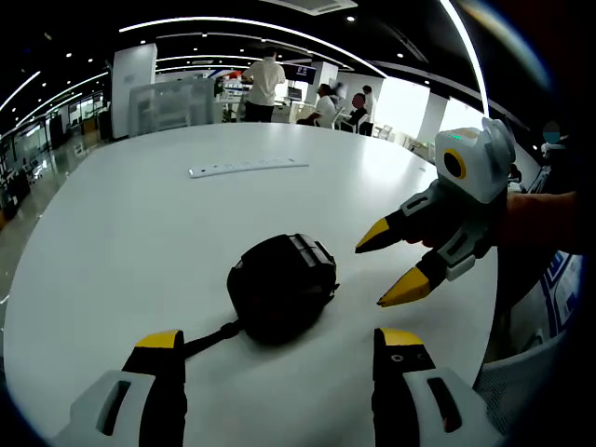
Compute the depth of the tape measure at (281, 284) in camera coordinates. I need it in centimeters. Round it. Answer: ~13 cm
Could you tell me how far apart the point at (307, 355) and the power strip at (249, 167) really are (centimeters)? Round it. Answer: ~39 cm
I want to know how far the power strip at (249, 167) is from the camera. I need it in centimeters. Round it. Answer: ~42 cm
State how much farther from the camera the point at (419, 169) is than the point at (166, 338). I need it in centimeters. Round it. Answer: ~76 cm
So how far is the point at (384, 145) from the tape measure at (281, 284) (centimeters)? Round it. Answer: ~134 cm
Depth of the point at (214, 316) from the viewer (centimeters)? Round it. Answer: ~17 cm
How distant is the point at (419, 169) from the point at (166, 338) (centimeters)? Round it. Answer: ~115 cm
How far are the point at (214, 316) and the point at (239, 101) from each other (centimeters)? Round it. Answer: ~357 cm
